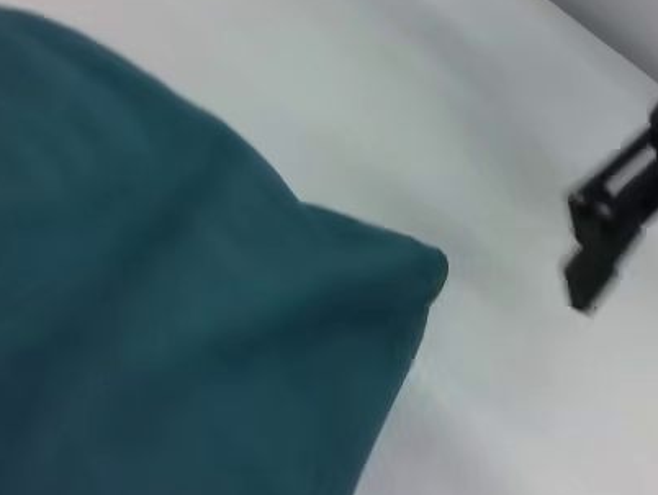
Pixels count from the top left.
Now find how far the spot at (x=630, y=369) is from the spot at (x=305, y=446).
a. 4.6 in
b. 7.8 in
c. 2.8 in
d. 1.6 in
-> b
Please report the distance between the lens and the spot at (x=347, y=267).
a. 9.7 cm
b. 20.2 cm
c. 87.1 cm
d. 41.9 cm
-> d
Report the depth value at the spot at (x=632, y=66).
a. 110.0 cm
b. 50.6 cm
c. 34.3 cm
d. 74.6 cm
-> d
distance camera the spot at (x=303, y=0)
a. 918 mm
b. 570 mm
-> b
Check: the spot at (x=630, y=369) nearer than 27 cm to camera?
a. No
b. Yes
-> a
